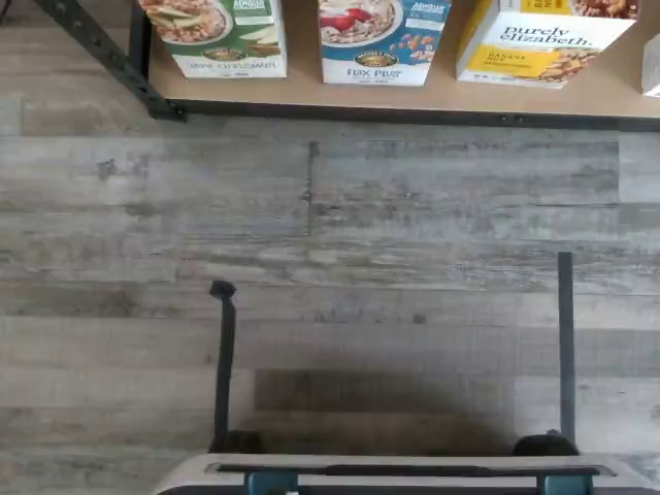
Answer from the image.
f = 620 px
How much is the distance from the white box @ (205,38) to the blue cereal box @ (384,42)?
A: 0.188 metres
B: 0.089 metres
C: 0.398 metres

A

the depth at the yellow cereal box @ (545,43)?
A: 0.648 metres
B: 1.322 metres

A

